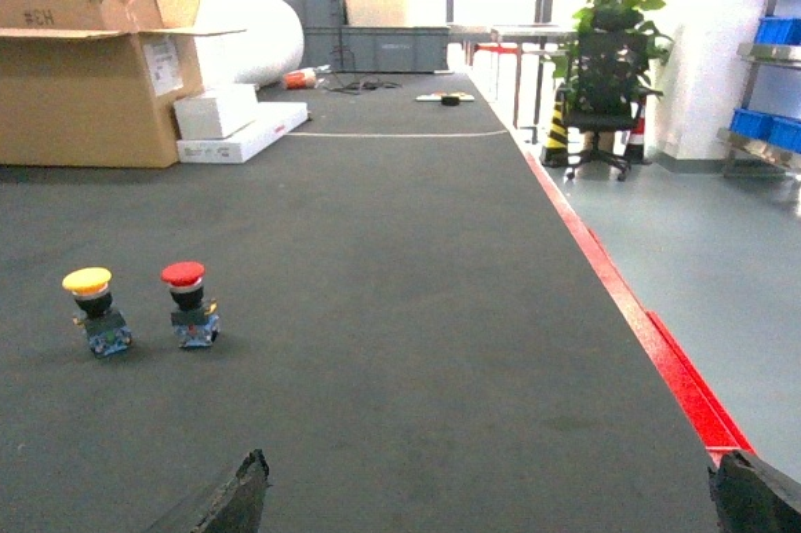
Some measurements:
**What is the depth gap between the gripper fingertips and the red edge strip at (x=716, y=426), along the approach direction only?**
Around 28.4 cm forward.

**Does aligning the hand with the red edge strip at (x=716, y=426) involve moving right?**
Yes.

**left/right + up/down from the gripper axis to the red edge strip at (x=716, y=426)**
The gripper should go 21.8 cm right and 21.7 cm down.

